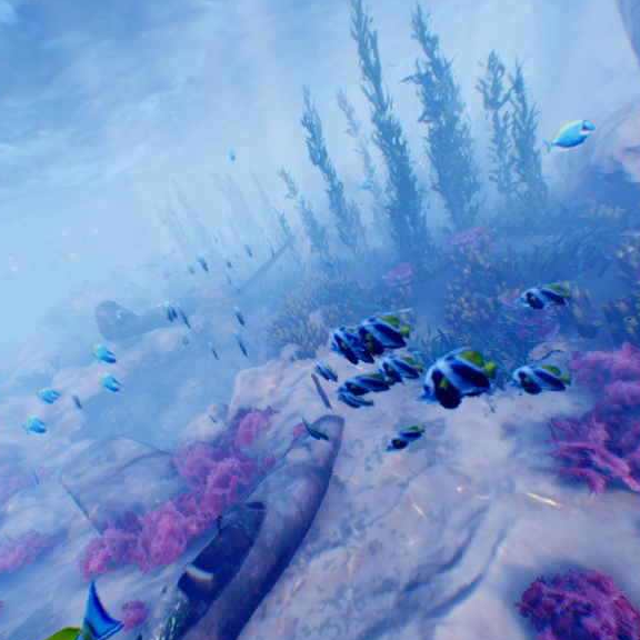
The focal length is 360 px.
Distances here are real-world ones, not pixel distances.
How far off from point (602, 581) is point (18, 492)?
49.0 ft

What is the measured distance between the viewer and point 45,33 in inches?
498

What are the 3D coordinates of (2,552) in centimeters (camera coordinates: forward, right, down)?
(816, -766, 563)

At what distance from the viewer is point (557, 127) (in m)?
25.7

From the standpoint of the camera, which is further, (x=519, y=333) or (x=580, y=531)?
(x=519, y=333)

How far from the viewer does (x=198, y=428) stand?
10036 millimetres

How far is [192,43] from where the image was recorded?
59.0 feet

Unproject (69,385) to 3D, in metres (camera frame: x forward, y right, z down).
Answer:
(17.08, -12.36, 3.24)

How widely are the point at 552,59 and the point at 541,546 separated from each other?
110ft

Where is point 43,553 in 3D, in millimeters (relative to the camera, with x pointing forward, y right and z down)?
(8813, -7177, 6089)

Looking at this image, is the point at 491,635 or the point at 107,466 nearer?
the point at 491,635

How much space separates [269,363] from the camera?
36.8 ft

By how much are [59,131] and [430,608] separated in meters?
27.9

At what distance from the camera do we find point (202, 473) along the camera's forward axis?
7.51 metres

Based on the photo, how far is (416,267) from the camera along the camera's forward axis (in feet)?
37.3

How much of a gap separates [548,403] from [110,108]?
85.5 feet

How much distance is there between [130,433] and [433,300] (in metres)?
16.2

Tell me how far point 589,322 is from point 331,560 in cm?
717

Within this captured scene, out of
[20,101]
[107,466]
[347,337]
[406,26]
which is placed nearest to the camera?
[347,337]

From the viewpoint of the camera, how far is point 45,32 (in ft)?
41.3

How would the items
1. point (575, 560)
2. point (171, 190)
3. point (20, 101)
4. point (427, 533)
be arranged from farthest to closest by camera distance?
point (171, 190) > point (20, 101) > point (427, 533) > point (575, 560)

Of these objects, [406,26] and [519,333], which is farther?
[406,26]

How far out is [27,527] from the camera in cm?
976
